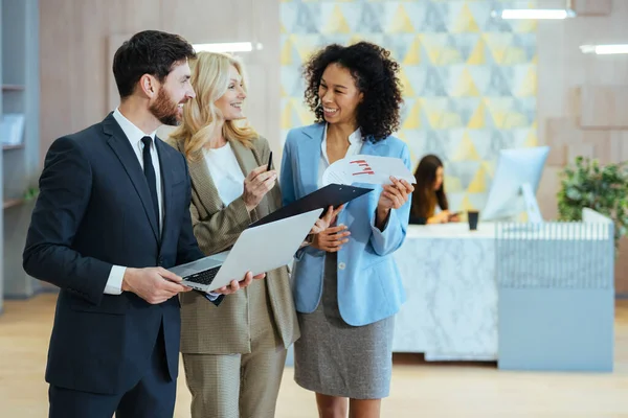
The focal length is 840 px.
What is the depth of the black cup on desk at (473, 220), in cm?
523.0
